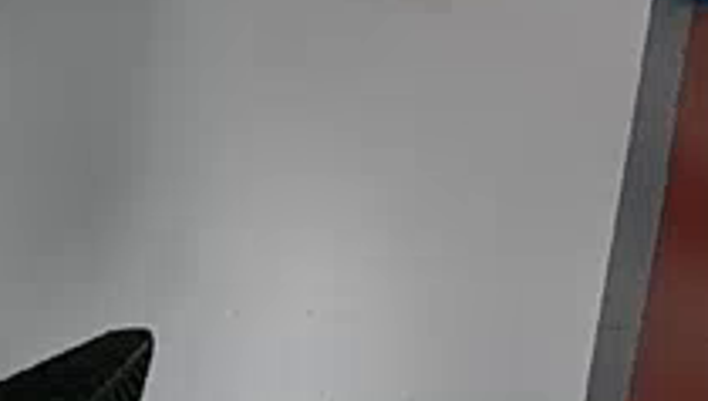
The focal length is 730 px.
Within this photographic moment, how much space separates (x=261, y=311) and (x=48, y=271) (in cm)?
8.5

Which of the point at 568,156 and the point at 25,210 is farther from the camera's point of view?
the point at 568,156

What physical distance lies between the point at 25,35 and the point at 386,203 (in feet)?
0.540

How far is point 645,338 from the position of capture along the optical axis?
6.868 feet

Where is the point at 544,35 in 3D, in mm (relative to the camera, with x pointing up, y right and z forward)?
(92, 107, 396)

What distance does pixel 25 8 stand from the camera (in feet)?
0.789

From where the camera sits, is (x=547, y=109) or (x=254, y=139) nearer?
(x=254, y=139)

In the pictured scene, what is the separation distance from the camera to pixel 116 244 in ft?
0.885

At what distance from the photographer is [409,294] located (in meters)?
0.358

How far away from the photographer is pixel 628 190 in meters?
1.945

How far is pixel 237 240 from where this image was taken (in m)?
0.298

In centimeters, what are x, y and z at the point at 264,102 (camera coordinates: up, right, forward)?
(3.9, -3.5, 29.7)

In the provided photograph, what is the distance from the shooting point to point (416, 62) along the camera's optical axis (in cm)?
34.2

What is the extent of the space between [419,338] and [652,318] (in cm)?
195.9

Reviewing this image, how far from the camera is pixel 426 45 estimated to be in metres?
0.344

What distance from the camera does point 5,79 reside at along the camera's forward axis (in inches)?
9.46

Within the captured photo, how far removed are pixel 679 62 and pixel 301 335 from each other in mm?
2023

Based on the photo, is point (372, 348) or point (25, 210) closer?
point (25, 210)

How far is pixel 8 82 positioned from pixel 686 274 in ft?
7.514

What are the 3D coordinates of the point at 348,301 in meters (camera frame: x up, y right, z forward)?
(-0.045, -0.001, 0.337)

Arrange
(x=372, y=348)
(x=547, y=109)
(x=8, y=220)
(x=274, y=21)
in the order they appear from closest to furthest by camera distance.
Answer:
(x=8, y=220) → (x=274, y=21) → (x=372, y=348) → (x=547, y=109)

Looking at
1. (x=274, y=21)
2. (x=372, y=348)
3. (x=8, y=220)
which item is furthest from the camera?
(x=372, y=348)

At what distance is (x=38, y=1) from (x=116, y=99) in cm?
3.9
